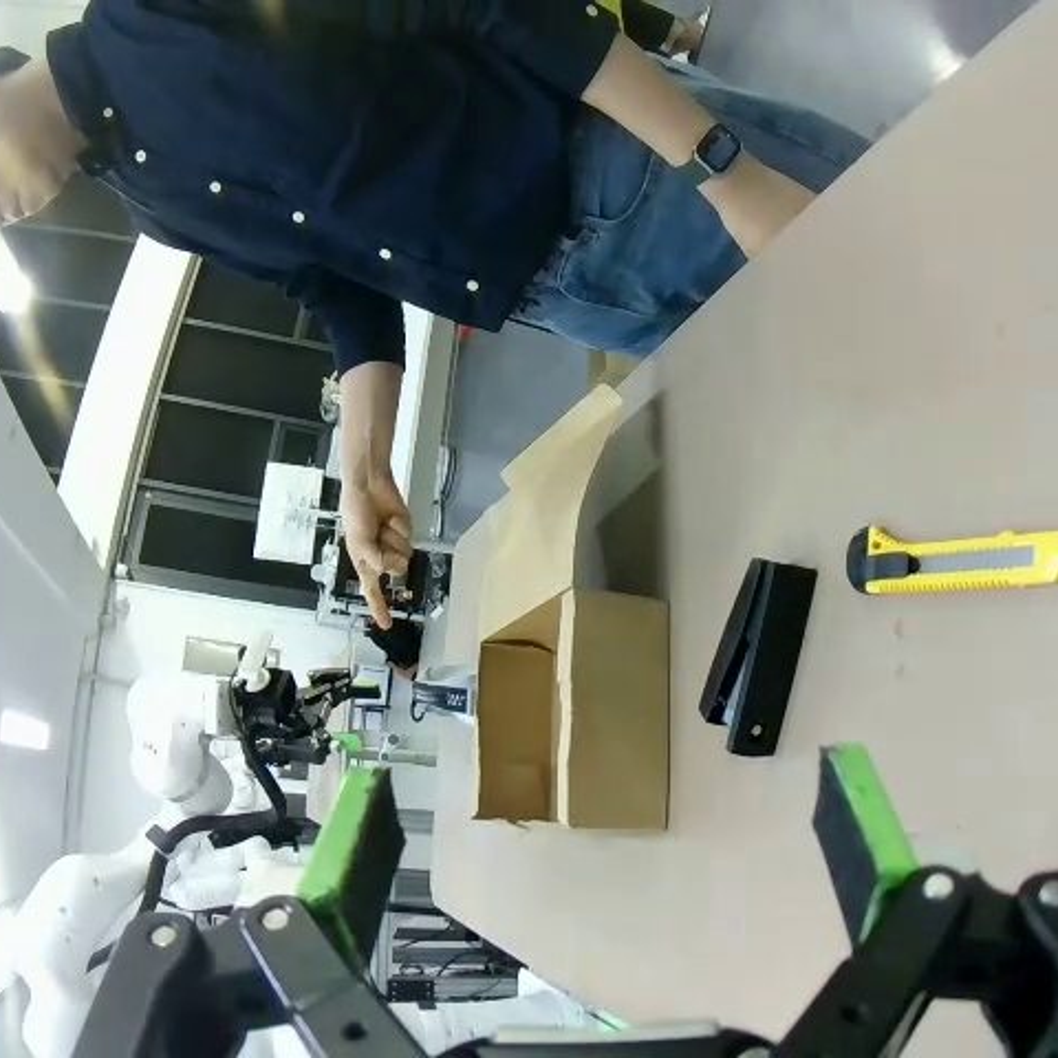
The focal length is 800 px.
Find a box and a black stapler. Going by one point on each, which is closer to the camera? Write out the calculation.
Box: at (571, 684), depth ≈ 58.1 cm
Black stapler: at (761, 640), depth ≈ 46.4 cm
Depths: 46.4 < 58.1
Closer to the camera: black stapler
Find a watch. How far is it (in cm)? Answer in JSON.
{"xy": [717, 153], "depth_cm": 64.2}
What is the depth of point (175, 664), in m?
5.591
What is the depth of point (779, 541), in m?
0.513
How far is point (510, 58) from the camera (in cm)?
62.0
